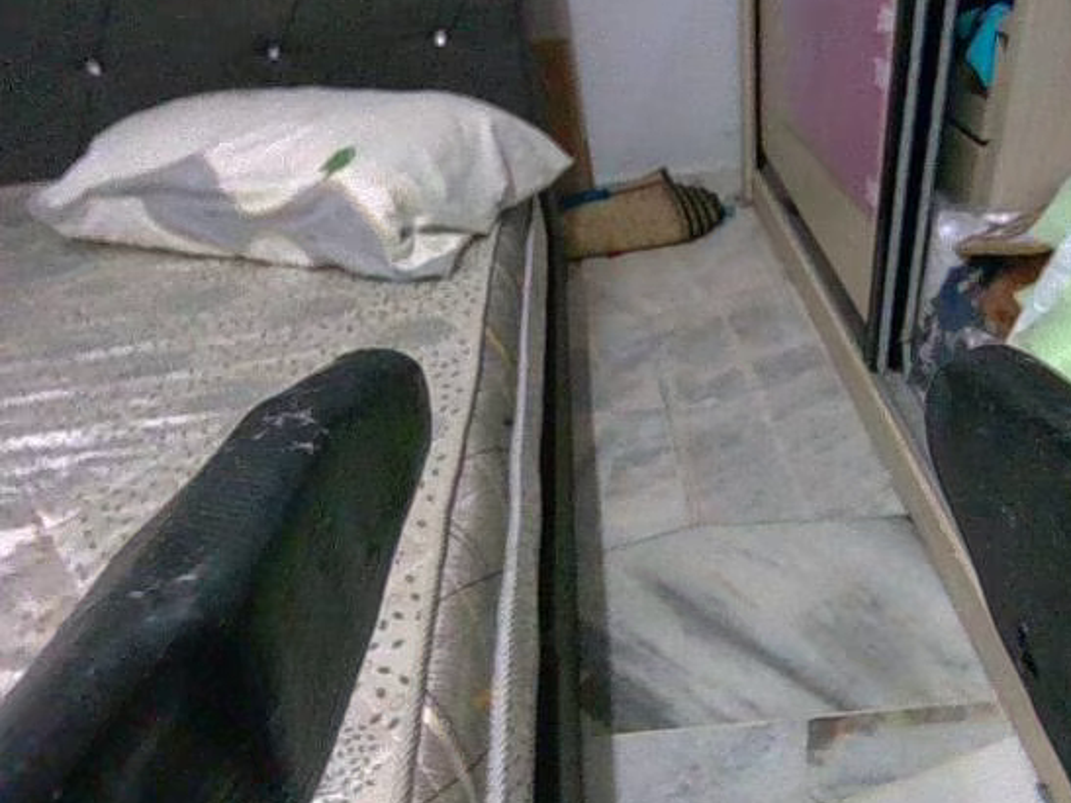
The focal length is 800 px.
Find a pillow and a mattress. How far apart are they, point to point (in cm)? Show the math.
Pillow: pixel (372, 183), depth ≈ 88.9 cm
Mattress: pixel (138, 353), depth ≈ 85.3 cm
Difference across the image ≈ 30.8 cm
Depth difference = 88.9 - 85.3 = 3.6 cm
Distance = sqrt(difference across the image^2 + depth difference^2) = sqrt(30.8^2 + 3.6^2) = 31.0 cm
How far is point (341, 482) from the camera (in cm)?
7.5
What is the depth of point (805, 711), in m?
0.86
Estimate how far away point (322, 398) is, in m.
0.08
